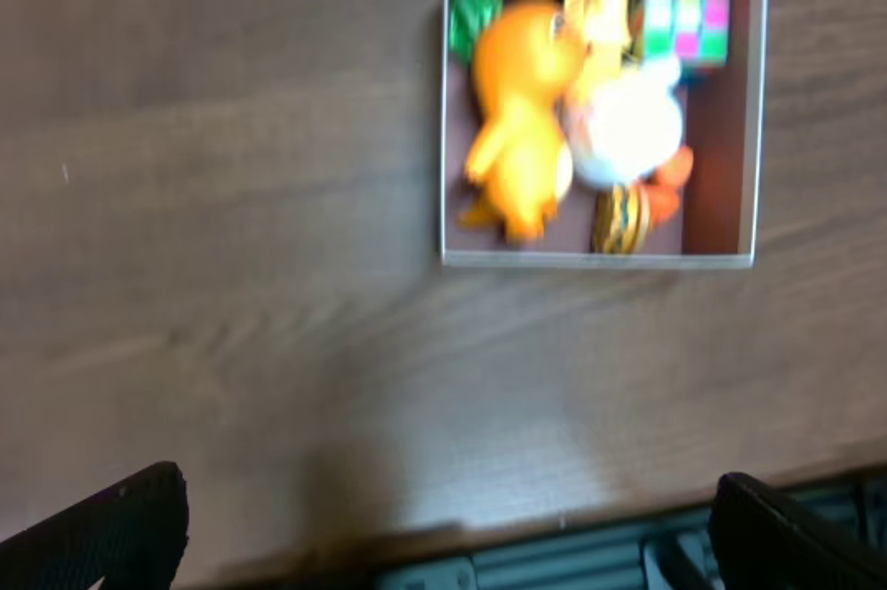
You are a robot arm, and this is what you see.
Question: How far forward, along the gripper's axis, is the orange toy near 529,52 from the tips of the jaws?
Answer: Close to 270 millimetres.

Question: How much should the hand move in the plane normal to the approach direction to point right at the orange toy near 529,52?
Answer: Move 44 millimetres to the right and 64 millimetres up.

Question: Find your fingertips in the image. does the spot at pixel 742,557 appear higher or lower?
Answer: The spot at pixel 742,557 is lower in the image.

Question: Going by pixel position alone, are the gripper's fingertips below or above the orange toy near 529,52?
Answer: In the photo, the gripper's fingertips are below the orange toy near 529,52.

